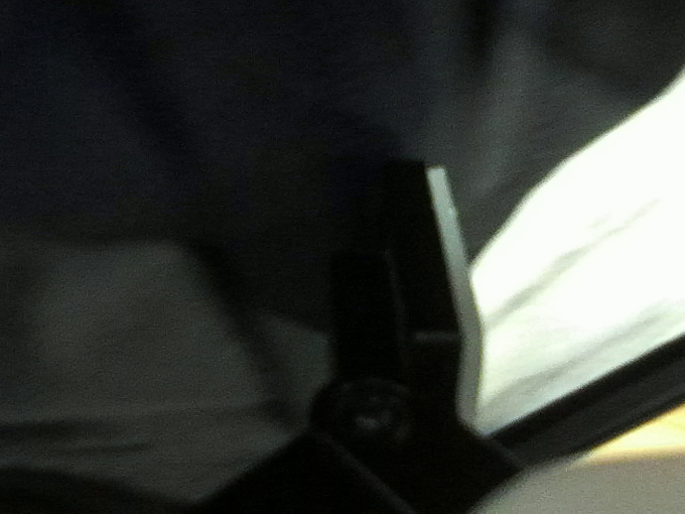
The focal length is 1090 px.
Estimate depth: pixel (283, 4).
about 135 millimeters
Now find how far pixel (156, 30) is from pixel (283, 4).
about 16 millimeters
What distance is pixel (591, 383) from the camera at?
about 329 millimeters
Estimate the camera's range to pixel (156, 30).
about 135 millimeters
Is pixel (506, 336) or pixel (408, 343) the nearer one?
pixel (408, 343)
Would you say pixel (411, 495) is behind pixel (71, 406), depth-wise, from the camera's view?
nope
